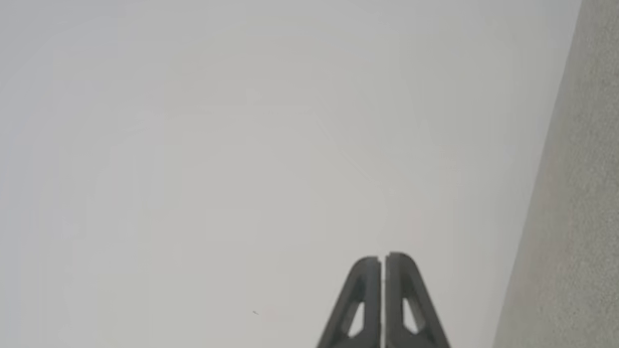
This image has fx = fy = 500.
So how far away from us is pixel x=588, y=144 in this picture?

28.6 cm

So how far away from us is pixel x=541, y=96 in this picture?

55.7 cm

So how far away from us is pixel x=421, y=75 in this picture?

56.0 cm

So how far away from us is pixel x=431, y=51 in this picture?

54.8 cm

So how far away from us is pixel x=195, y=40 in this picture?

53.8 cm

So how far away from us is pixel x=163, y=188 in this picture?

61.1 cm

